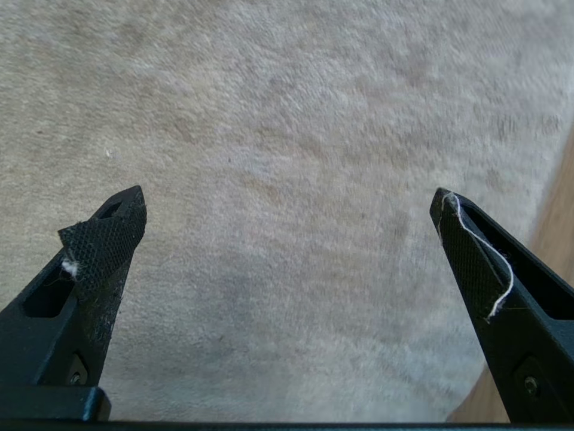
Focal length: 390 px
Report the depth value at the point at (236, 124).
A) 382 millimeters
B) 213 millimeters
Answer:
A)
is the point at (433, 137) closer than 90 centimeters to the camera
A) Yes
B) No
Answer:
A)
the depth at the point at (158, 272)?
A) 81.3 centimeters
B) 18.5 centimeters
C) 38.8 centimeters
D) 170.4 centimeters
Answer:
C)
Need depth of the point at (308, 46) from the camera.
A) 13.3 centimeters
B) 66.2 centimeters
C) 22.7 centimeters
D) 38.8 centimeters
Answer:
D)
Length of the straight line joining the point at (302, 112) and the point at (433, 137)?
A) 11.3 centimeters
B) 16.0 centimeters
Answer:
B)
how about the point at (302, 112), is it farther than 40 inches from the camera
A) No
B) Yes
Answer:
A)
